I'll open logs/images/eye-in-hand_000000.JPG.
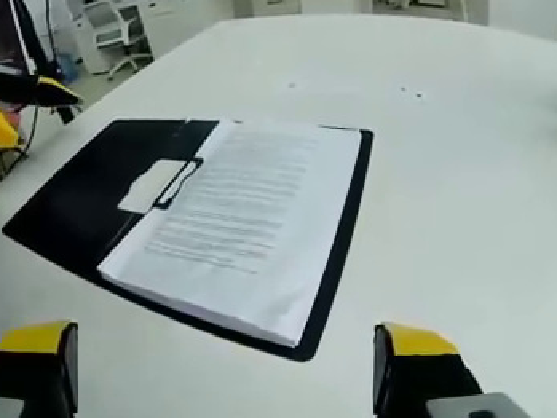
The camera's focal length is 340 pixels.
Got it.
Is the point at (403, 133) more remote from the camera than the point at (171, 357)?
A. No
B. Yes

B

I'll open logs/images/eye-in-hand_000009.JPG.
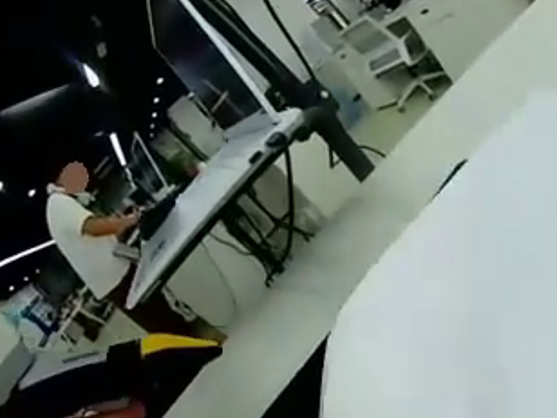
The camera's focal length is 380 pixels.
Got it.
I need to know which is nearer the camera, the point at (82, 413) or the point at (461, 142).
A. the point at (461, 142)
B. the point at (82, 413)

B

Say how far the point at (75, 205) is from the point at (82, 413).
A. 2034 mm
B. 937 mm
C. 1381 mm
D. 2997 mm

A

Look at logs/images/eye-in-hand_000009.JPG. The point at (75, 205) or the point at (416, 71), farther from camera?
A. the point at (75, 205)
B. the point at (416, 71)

B

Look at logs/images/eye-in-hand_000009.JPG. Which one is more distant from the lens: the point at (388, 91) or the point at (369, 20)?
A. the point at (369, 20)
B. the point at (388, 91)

B

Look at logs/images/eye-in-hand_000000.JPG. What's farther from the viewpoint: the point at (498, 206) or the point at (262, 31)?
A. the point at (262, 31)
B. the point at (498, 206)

A

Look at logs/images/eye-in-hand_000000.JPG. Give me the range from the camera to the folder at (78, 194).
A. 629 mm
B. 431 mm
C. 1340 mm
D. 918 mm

B

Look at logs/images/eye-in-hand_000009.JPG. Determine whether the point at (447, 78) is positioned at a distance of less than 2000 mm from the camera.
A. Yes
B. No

B

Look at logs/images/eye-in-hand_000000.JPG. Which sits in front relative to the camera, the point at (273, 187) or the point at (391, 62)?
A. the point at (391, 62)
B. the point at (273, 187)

B

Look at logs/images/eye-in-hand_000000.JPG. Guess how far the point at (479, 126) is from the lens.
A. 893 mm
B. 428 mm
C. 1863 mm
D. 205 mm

B

